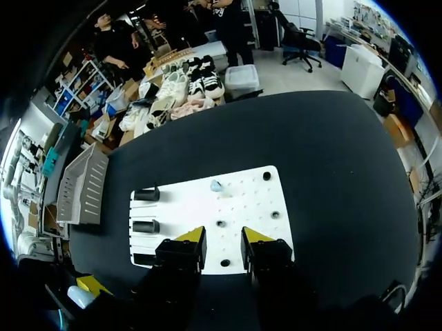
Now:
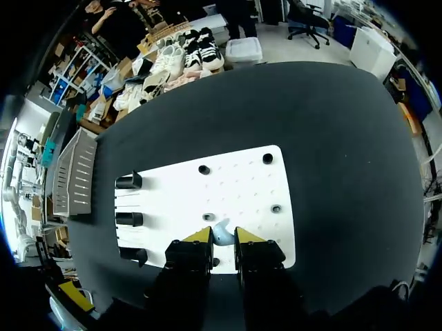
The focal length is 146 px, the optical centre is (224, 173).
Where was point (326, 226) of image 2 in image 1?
[318, 228]
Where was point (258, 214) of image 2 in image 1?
[261, 220]
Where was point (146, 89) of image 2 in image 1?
[153, 114]
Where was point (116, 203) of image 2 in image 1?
[131, 213]
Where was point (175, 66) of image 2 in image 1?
[179, 93]
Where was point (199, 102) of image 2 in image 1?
[209, 130]
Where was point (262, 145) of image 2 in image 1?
[262, 165]
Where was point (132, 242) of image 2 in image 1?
[144, 250]
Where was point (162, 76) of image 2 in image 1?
[168, 101]
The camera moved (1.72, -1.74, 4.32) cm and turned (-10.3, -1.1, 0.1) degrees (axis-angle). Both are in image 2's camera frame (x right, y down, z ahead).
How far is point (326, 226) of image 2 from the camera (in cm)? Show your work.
In image 1: (318, 228)
Lens distortion: too large to triangulate
Depth by eye ≈ 14.4 cm
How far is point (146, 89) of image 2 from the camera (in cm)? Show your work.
In image 1: (153, 114)
Lens distortion: too large to triangulate
Depth by eye ≈ 51.2 cm
